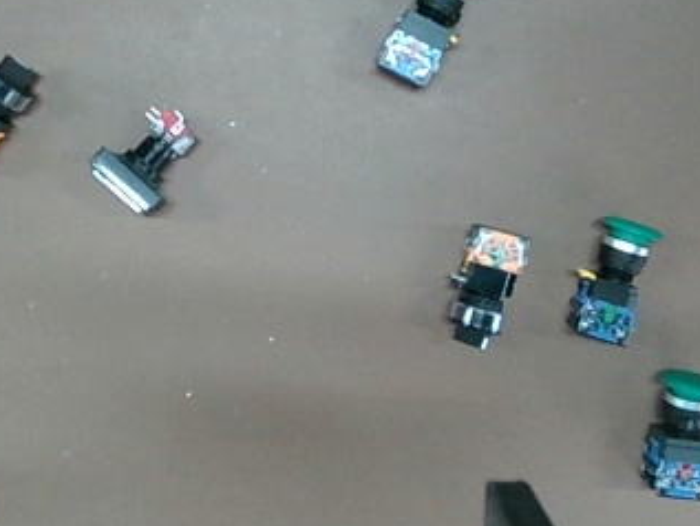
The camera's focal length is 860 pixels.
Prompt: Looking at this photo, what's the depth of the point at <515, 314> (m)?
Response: About 0.578 m.

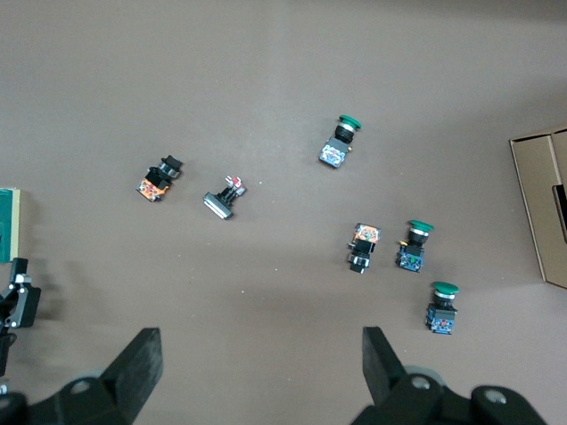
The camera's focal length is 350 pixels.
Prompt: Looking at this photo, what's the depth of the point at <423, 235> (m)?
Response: About 0.539 m.

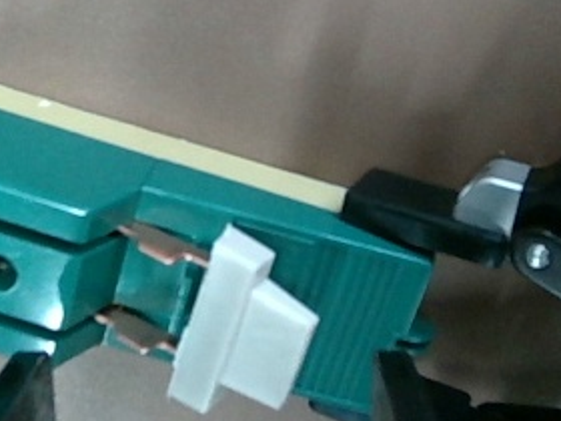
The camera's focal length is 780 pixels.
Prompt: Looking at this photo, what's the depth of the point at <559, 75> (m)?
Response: About 0.180 m.

